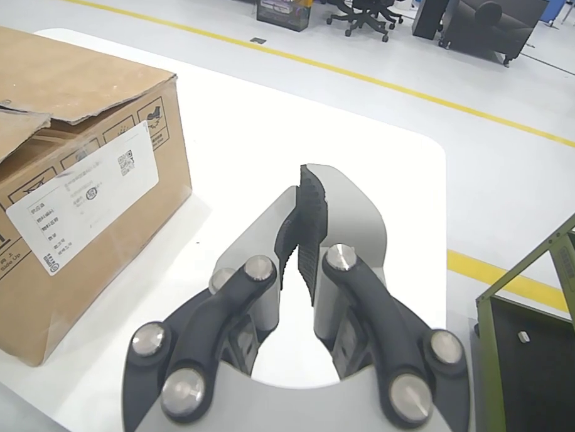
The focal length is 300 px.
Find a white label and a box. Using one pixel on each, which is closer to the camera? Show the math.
White label: pixel (65, 212), depth ≈ 22.5 cm
Box: pixel (51, 164), depth ≈ 20.3 cm
Compare the depths: 20.3 < 22.5
Closer to the camera: box
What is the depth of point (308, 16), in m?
2.825
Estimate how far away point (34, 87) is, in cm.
23.3
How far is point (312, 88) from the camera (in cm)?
207.9
